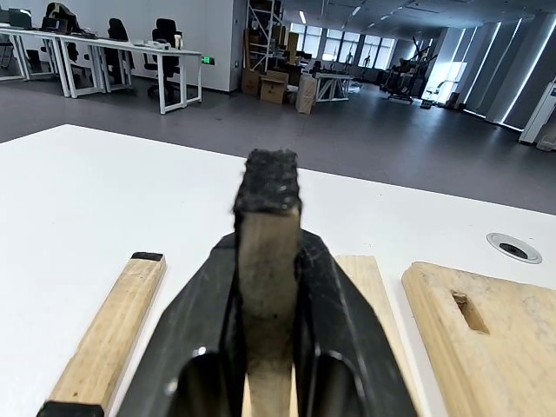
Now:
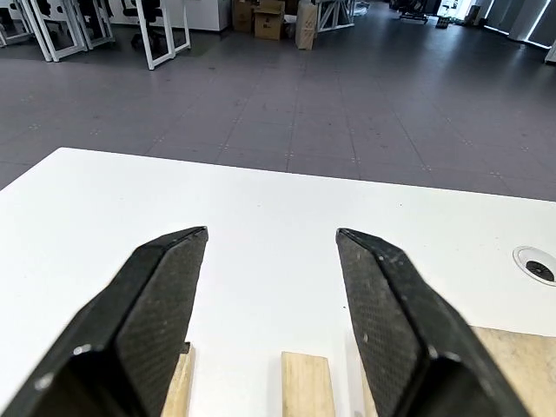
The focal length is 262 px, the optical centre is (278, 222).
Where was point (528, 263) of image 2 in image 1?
[501, 244]
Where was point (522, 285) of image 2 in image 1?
[496, 258]
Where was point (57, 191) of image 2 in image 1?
[55, 151]
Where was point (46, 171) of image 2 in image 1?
[48, 138]
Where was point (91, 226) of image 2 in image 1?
[81, 176]
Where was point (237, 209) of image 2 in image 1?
[226, 181]
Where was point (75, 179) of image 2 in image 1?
[74, 146]
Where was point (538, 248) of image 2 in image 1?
[510, 235]
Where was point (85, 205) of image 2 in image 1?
[80, 162]
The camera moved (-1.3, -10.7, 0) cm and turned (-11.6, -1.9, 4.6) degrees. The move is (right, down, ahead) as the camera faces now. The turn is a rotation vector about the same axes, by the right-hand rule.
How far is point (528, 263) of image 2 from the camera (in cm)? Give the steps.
In image 1: (501, 244)
Lens distortion: small
Without the rotation = (501, 244) rotated by (11.6, 1.9, -4.6) degrees = (518, 172)
Parallax in y = 172 - 263 = -91 px
Pixels from centre = 172 - 222 = -50 px
Depth = (focal length * move down - pixels from centre * move ahead) / parallax = (262 * (-10.7) - (-50) * 0) / (-91) = (-2803.4 - 0) / (-91) = -2803.4 / (-91) = 30.8 cm
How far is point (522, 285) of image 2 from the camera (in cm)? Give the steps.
In image 1: (496, 258)
Lens distortion: small
Without the rotation = (496, 258) rotated by (11.6, 1.9, -4.6) degrees = (511, 187)
Parallax in y = 187 - 285 = -98 px
Pixels from centre = 187 - 222 = -35 px
Depth = (focal length * move down - pixels from centre * move ahead) / parallax = (262 * (-10.7) - (-35) * 0) / (-98) = (-2803.4 - 0) / (-98) = -2803.4 / (-98) = 28.6 cm
